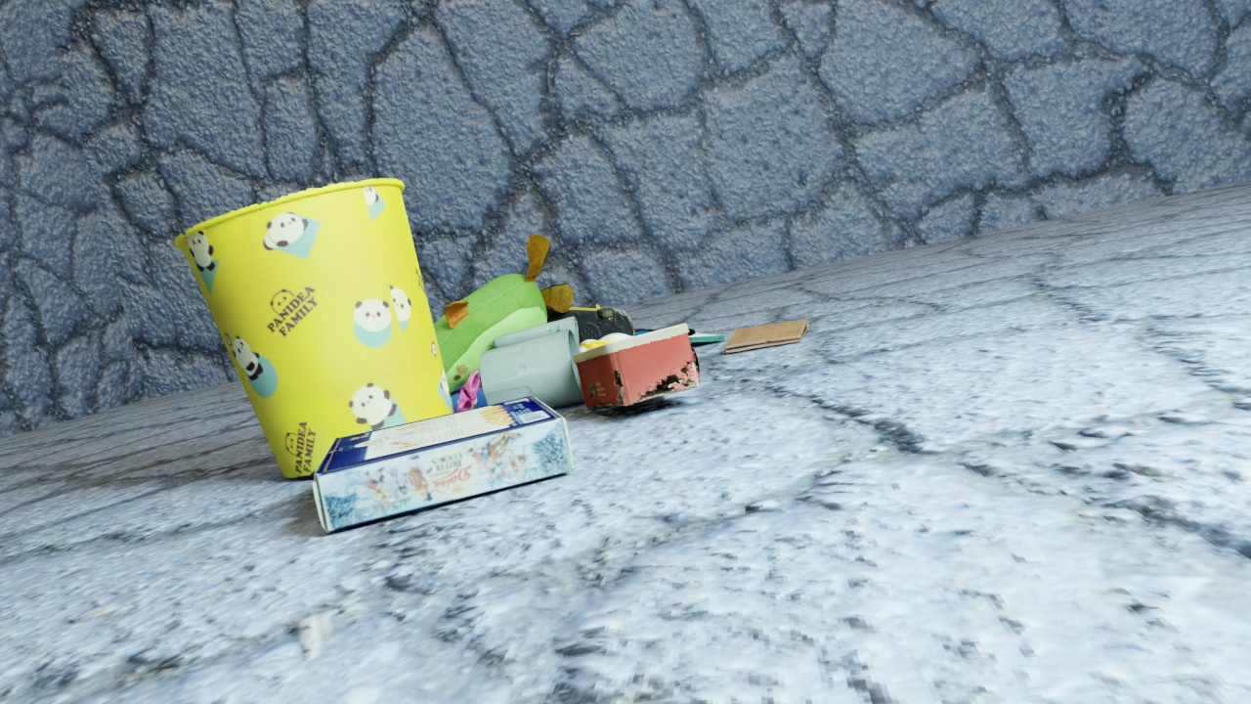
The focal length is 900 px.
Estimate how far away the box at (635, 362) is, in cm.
89.5
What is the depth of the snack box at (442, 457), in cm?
72.2
